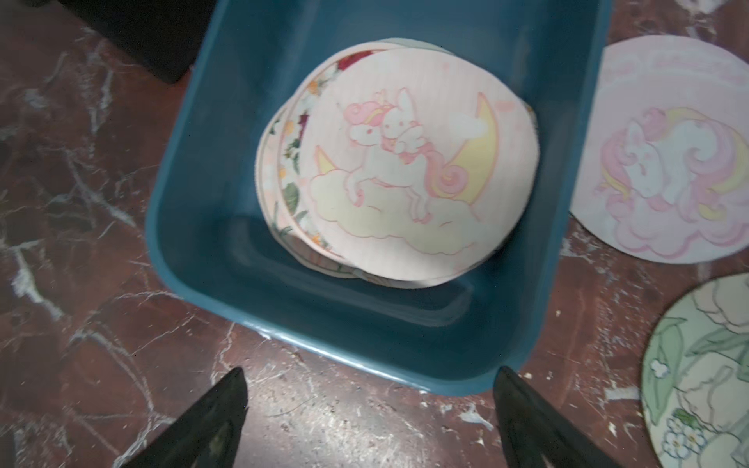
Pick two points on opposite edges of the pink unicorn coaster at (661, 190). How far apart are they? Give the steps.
Actual span ~ 18.1 cm
Opposite edges: (660, 36), (660, 261)
Apparent span = 261 - 36 = 225 px
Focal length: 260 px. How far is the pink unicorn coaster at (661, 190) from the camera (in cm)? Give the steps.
Depth = focal length * actual span / apparent span = 260 * 18.1 / 225 = 20.9 cm
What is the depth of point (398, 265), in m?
0.20
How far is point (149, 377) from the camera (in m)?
0.23
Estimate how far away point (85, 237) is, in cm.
25.5
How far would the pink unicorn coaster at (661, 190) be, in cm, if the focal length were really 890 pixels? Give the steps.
Depth = focal length * actual span / apparent span = 890 * 18.1 / 225 = 71.6 cm
